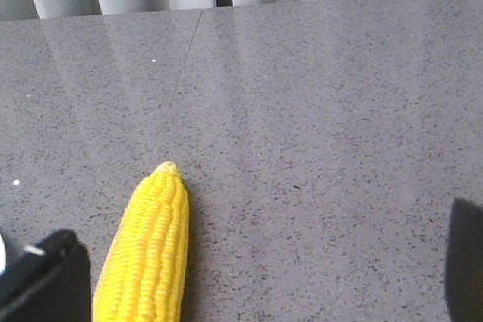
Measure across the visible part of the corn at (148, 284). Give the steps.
True span ≈ 4.7 cm
Edge pixels: (101, 275), (182, 291)
Span in the image = √((182 − 101)² + (291 − 275)²) = 83 px
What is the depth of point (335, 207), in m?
0.418
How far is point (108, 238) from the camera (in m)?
0.415
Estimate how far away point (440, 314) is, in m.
0.336
